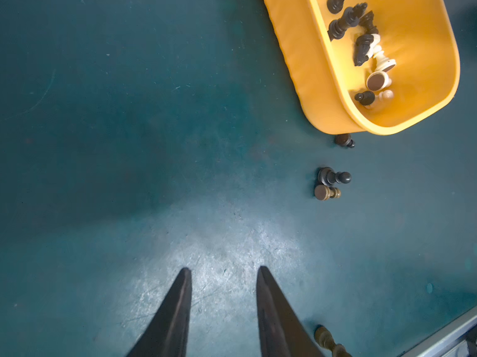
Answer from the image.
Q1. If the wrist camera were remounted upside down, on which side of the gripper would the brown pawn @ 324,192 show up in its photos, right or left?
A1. left

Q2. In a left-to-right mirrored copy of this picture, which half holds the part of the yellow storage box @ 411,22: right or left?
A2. left

